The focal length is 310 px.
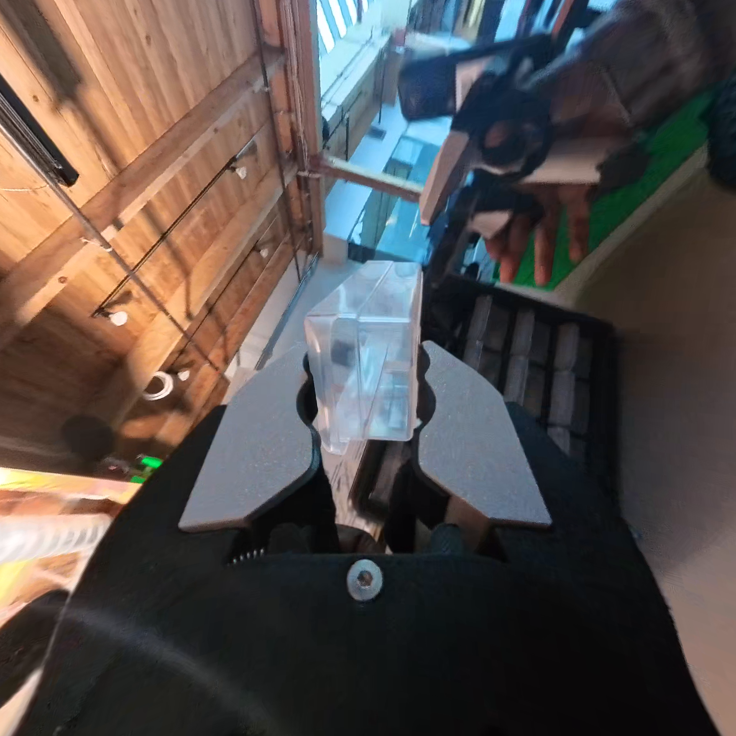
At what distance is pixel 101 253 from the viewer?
101.05 inches

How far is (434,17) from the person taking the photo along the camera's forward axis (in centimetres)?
490.9

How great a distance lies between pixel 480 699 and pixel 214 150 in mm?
4461

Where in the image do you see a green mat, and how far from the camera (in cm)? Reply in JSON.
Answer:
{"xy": [668, 152], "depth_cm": 31.3}

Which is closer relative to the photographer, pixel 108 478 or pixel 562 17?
pixel 562 17

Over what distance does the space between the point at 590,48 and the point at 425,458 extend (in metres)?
0.28

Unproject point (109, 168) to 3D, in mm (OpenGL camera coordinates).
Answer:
(-2023, 1561, -2416)

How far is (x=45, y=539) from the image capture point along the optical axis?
1.99m

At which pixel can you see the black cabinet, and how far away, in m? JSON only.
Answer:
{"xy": [529, 358], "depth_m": 0.319}

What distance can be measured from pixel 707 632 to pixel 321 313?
278 mm

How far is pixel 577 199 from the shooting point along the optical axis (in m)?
0.23

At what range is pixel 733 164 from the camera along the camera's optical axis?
0.792 ft

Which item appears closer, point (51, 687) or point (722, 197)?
point (51, 687)

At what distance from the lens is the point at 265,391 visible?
0.319ft

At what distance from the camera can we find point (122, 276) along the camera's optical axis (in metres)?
2.83

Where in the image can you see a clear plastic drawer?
[370,350]

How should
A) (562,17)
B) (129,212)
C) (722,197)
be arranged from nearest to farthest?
(722,197), (562,17), (129,212)

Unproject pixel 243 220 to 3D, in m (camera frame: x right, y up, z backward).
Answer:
(-1.631, 1.933, -4.061)

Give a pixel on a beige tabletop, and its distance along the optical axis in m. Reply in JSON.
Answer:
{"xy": [657, 438], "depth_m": 0.245}

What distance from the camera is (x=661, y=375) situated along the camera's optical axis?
263 mm

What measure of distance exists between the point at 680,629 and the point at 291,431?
0.28 m
